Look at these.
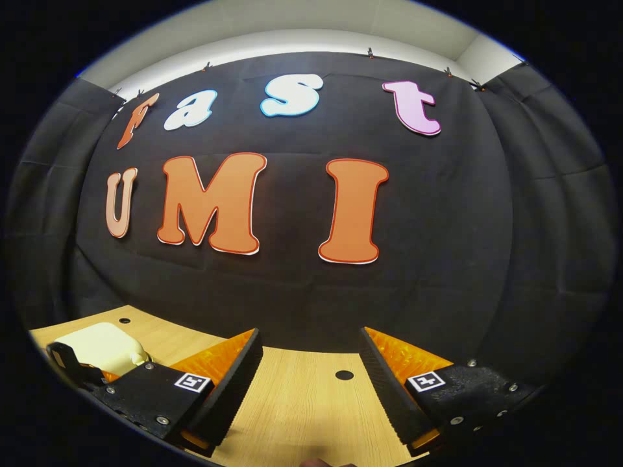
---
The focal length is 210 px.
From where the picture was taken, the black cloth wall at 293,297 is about 54 cm away.
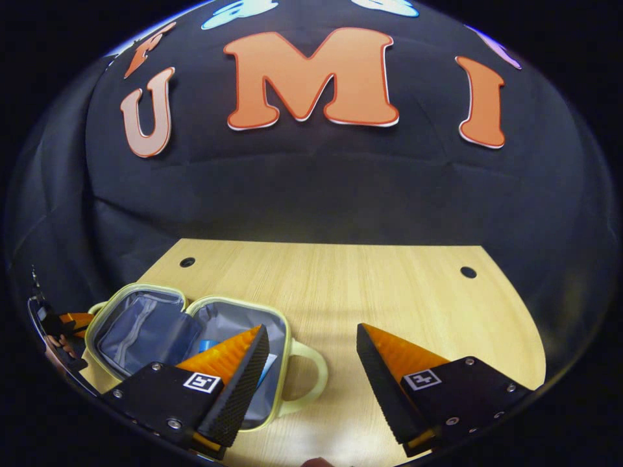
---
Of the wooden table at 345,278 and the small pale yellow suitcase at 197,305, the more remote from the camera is the wooden table.
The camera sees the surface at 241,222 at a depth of 57 cm.
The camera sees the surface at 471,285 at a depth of 42 cm.
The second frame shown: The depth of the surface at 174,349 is 24 cm.
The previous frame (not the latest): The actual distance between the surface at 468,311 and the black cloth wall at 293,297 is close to 60 cm.
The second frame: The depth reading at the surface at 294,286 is 47 cm.
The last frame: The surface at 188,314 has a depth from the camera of 31 cm.
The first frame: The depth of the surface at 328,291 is 54 cm.
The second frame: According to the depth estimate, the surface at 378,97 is 32 cm from the camera.
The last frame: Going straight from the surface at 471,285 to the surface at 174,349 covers 69 cm.
